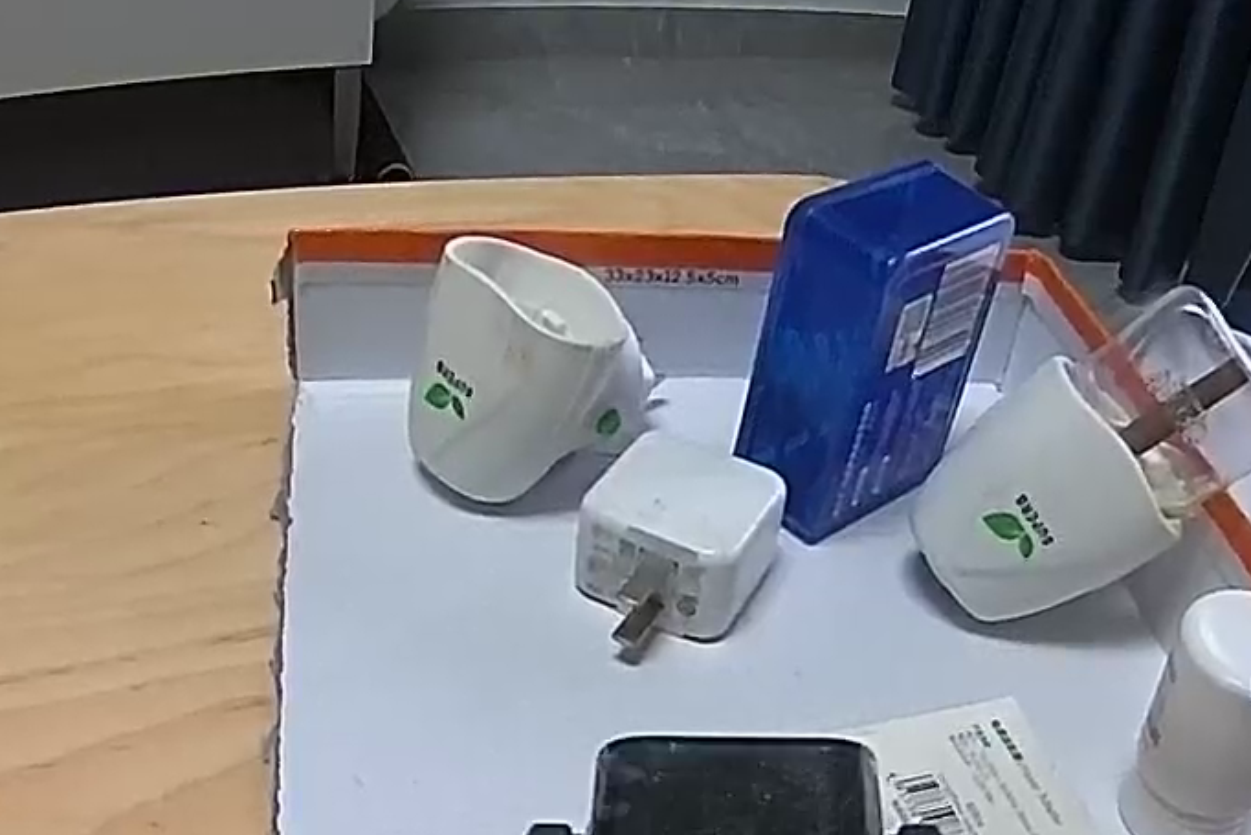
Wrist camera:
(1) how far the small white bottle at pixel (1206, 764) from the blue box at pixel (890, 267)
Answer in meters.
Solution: 0.132 m.
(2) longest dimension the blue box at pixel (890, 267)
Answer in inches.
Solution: 4.0 in.
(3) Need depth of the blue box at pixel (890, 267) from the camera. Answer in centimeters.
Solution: 31.1 cm.
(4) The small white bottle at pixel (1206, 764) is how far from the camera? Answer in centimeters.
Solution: 27.4 cm.
